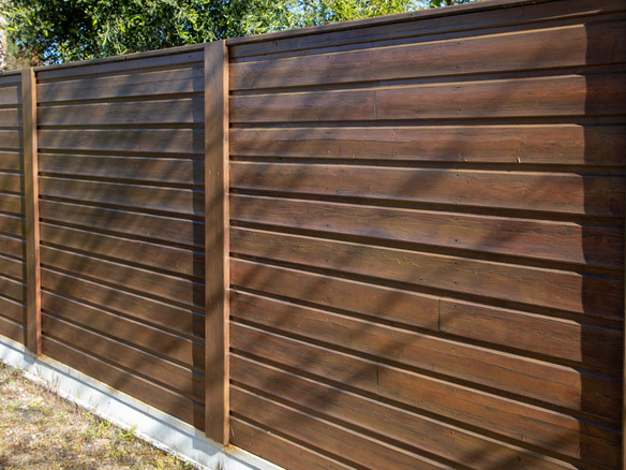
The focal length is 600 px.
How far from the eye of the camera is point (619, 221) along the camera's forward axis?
5.70ft

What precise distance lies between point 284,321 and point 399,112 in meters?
1.07

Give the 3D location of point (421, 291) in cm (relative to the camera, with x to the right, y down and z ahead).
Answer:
(40, 21, 221)

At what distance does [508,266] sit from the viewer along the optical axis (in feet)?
6.48

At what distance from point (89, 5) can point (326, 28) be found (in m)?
5.99

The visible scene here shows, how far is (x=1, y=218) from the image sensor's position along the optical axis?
4814 mm

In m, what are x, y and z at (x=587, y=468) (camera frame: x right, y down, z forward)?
(0.86, 0.73, 1.84)

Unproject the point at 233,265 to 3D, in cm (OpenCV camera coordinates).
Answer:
(-39, 15, 295)

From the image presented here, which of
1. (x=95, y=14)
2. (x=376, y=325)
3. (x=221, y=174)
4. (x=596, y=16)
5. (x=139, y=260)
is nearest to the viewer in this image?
(x=596, y=16)

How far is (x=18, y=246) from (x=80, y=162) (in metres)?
1.12

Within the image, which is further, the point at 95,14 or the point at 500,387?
the point at 95,14

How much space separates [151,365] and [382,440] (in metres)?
1.64

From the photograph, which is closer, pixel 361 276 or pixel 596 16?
pixel 596 16

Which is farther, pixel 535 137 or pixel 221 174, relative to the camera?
pixel 221 174

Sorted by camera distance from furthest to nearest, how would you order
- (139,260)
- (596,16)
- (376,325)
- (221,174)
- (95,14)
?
(95,14) > (139,260) > (221,174) > (376,325) > (596,16)

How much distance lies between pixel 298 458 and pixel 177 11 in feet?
20.1

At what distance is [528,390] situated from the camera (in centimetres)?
195

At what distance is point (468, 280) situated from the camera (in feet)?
6.77

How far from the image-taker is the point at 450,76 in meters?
2.09

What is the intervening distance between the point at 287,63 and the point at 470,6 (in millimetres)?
903

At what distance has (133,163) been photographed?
3544mm

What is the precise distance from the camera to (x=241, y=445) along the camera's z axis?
296cm

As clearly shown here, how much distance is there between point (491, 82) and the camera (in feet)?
6.49
